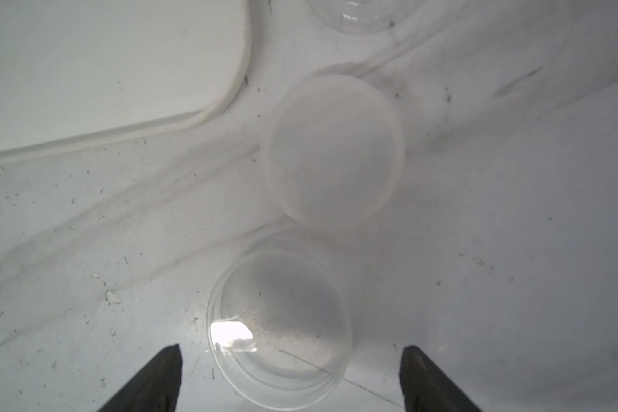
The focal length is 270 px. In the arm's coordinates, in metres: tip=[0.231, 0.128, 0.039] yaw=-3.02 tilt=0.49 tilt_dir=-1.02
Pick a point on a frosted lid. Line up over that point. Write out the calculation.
Frosted lid: pixel (335, 149)
Spot straight below the gripper: (305, 324)
Error right in the image ≈ 0.012 m
Error up in the image ≈ 0.072 m
Image right, in the arm's axes = (cos(yaw), sin(yaw)) = (cos(-3.02), sin(-3.02)) = (-0.993, -0.121)
Image up, in the arm's axes = (-sin(yaw), cos(yaw)) = (0.121, -0.993)
Move = error right * image right + error up * image up = 0.012 * (-0.993, -0.121) + 0.072 * (0.121, -0.993) = (-0.003, -0.073) m
New position = tip + move = (0.231, 0.128) + (-0.003, -0.073) = (0.228, 0.055) m
Length of the move = sqrt((-0.003)^2 + (-0.073)^2) = 0.073 m
Lined up to begin with (within 0.02 m)? 0.073 >= 0.02, so no
